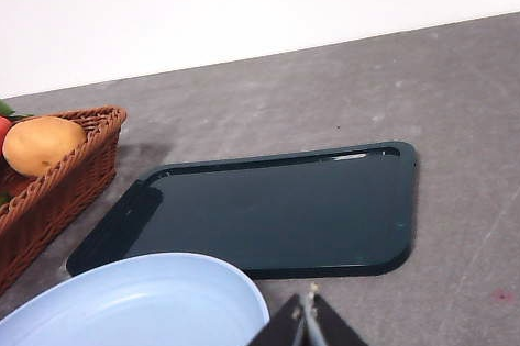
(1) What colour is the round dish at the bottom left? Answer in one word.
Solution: Blue
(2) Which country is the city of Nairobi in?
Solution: It is in Kenya.
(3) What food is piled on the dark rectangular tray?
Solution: None, the tray is empty.
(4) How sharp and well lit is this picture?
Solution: It is brightly lit but a little soft and grainy.
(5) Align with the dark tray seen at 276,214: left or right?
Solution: left
